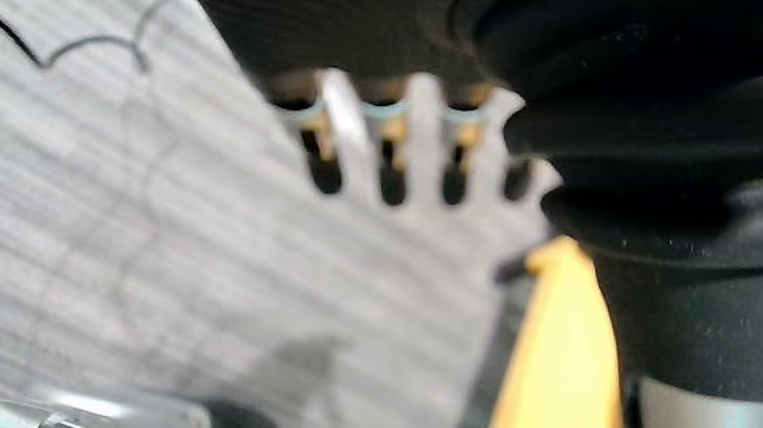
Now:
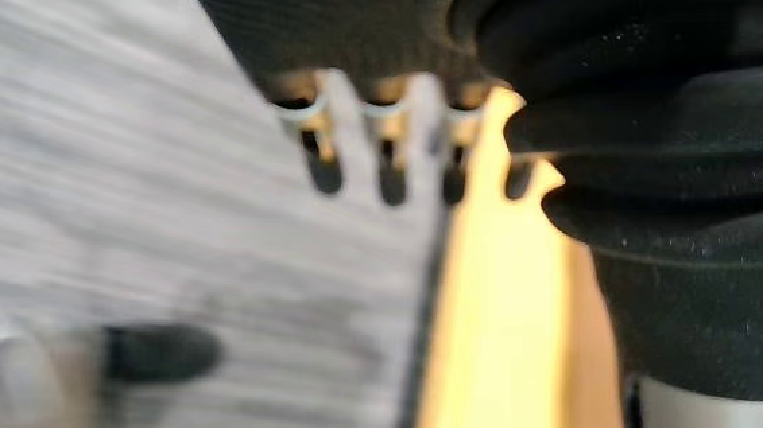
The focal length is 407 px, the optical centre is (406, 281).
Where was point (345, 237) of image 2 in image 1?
[380, 353]
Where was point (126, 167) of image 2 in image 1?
[209, 261]
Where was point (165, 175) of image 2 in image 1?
[239, 273]
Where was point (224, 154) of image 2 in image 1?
[293, 262]
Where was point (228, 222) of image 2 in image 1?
[282, 324]
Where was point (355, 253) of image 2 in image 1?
[386, 370]
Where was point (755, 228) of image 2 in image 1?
on the gripper
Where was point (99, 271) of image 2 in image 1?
[160, 351]
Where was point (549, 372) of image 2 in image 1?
out of view
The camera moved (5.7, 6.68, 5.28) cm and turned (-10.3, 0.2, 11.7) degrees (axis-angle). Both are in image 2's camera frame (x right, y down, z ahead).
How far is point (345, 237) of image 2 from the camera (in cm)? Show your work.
In image 1: (380, 353)
Lens distortion: small
Without the rotation = (380, 353) rotated by (10.3, -0.2, -11.7) degrees = (387, 283)
Disparity in y = 283 − 237 = 46 px
Pixels from centre = 283 − 281 = 2 px
Depth = (focal length × move down − pixels from centre × move ahead) ÷ disparity = (407 × 6.68 − 2 × 5.28) ÷ 46 = (2718.76 − 10.56) ÷ 46 = 2708.2 ÷ 46 = 58.9 cm
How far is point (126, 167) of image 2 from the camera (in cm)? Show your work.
In image 1: (209, 261)
Lens distortion: small
Without the rotation = (209, 261) rotated by (10.3, -0.2, -11.7) degrees = (197, 228)
Disparity in x = 197 − 126 = 71 px
Pixels from centre = 197 − 406 = -209 px
Depth = (focal length × move right − pixels from centre × move ahead) ÷ disparity = (407 × 5.7 − (-209) × 5.28) ÷ 71 = (2319.9 − (-1103.52)) ÷ 71 = 3423.42 ÷ 71 = 48.2 cm
